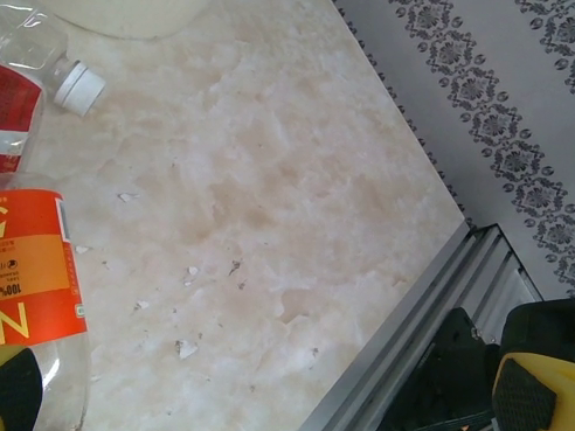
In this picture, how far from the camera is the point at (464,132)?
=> I'd estimate 68.0 centimetres.
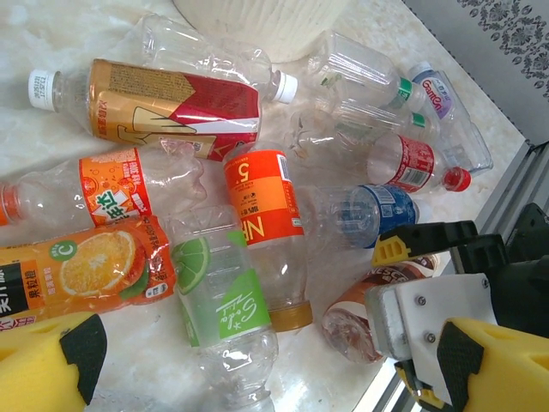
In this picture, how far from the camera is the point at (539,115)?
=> I'd estimate 63.5 centimetres.
